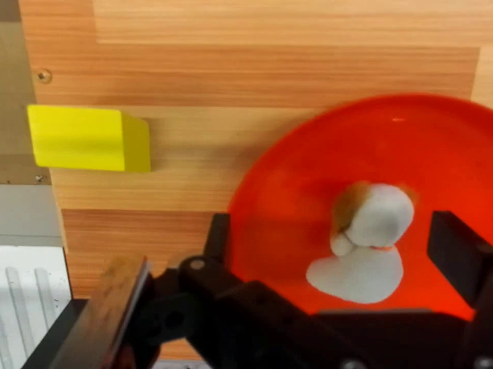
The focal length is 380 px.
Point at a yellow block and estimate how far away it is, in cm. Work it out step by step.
Pixel: (86, 139)
Edge pixels: (87, 169), (90, 108)
Size in the image = √((90 − 87)² + (169 − 108)²) = 61 px
Physical size ≈ 3.0 cm
Distance = focal length × physical size / size in the image = 380 × 3.0 / 61 = 18.7 cm
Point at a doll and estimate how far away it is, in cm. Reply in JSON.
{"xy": [366, 255], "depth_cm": 19.6}
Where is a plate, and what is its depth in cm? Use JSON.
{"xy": [479, 163], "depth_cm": 20.5}
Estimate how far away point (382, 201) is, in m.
0.19
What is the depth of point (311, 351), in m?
0.07
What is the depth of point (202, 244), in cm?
23.5
